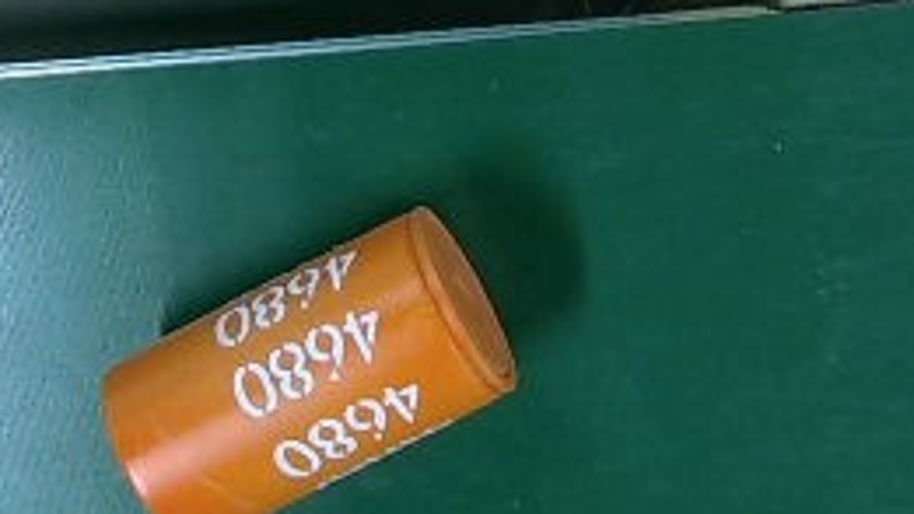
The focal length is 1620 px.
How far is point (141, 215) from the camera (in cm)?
37.8
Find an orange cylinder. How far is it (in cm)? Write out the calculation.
Pixel: (365, 347)
Opposite edges: (126, 471), (481, 289)
Apparent size = sqrt((481 - 126)^2 + (471 - 289)^2) = 399 px
Real size: about 8.8 cm
Depth = focal length * real size / apparent size = 1620 * 8.8 / 399 = 35.7 cm
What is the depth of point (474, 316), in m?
0.36
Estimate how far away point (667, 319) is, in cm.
38.4
